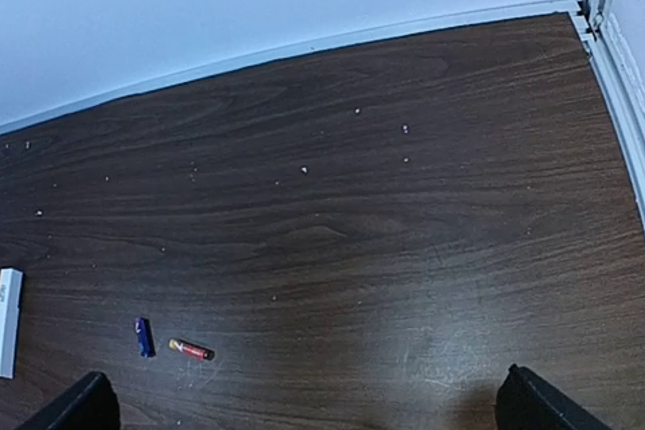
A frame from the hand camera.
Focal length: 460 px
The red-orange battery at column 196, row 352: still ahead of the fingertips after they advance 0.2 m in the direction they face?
yes
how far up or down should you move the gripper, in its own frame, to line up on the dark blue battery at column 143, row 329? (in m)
The TCP, moving up or down in the gripper's own frame to center on the dark blue battery at column 143, row 329, needs to go 0.254 m down.
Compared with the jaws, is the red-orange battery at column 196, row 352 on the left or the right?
The answer is left.
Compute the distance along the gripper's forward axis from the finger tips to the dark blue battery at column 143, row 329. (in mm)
The dark blue battery at column 143, row 329: 272 mm.
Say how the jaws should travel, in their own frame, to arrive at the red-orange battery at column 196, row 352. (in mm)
It's 104 mm to the left, 248 mm down and 240 mm forward in the gripper's frame.
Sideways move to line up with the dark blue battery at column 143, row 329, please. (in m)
0.170 m to the left or so.
